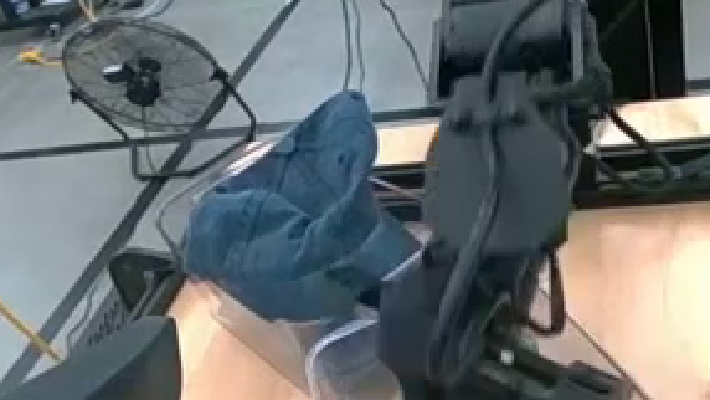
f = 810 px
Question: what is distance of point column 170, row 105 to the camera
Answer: About 283 centimeters.

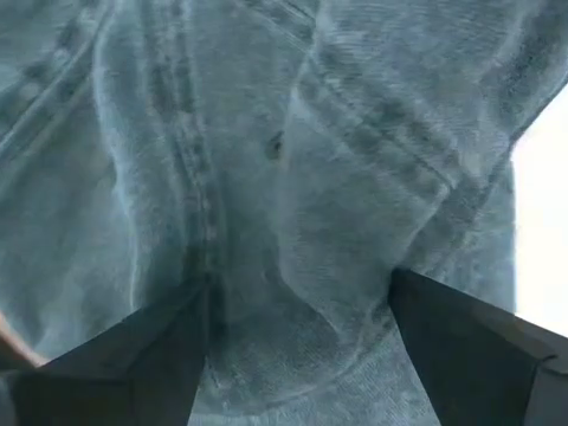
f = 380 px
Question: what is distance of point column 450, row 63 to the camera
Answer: About 10 centimeters.

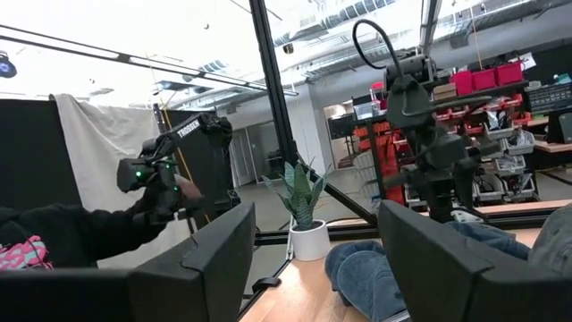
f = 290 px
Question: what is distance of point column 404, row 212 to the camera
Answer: About 9 centimeters.

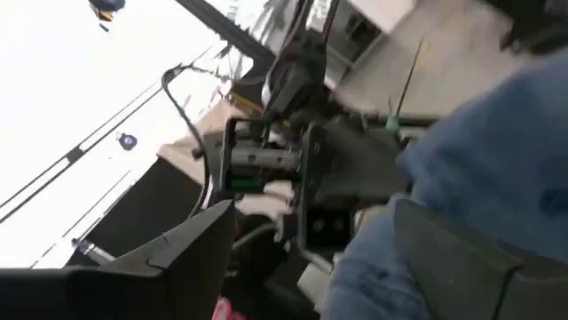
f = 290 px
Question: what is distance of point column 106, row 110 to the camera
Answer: About 272 centimeters.

